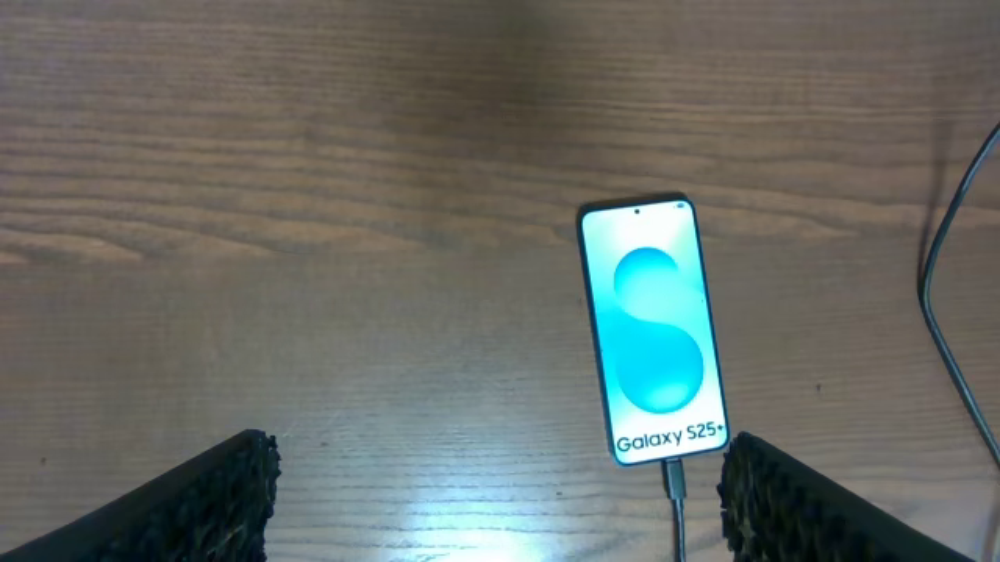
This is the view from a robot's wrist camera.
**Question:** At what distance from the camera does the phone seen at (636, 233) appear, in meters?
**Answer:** 0.312 m, roughly.

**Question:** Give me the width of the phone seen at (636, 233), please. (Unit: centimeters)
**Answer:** My estimate is 7.5 cm.

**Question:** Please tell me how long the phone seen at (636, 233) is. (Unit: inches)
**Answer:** I'd say 6.3 in.

